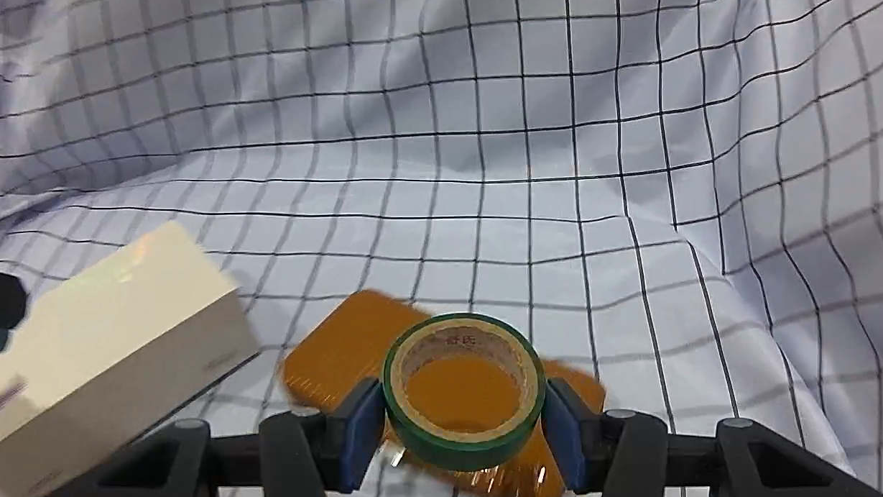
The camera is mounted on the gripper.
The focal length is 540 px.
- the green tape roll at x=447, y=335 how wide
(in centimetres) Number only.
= 3.7
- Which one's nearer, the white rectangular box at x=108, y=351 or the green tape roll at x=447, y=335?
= green tape roll
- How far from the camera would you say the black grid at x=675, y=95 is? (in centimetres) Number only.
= 34.0
